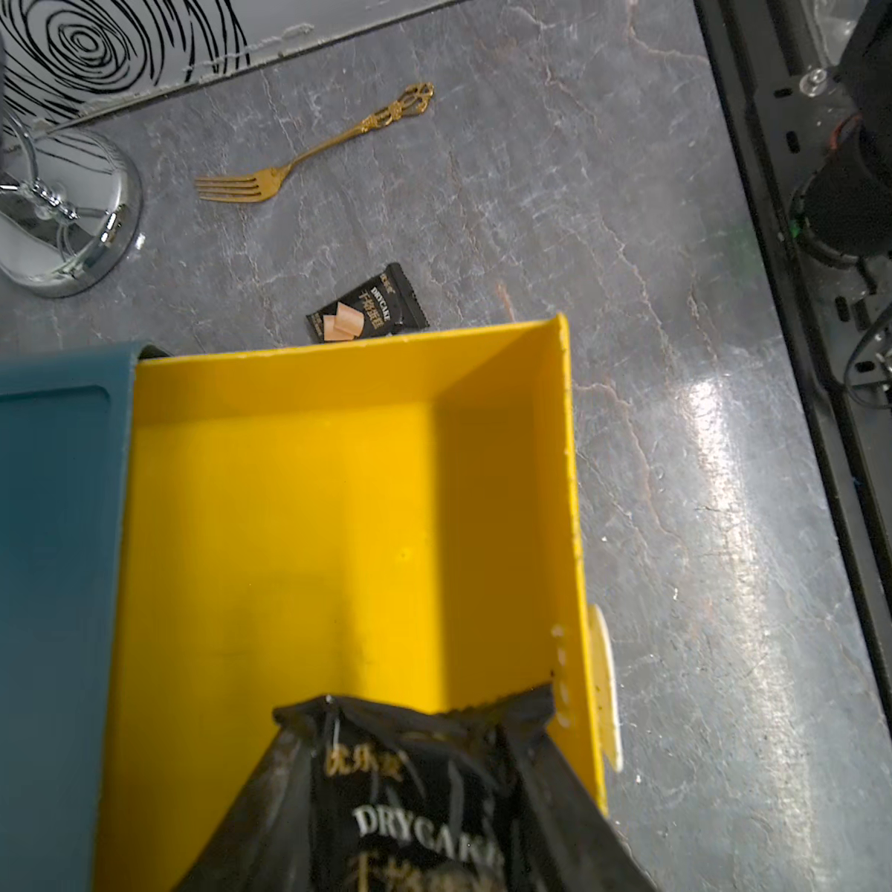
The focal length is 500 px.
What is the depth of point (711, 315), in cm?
32.9
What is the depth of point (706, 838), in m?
0.281
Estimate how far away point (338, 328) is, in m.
0.368
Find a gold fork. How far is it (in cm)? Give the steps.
Position in the image: (252, 187)
Edges: (205, 199), (428, 103)
Apparent span = sqrt((428 - 205)^2 + (199 - 103)^2) = 243 px
Real span ≈ 20.0 cm
Distance = focal length * real span / apparent span = 500 * 20.0 / 243 = 41.2 cm
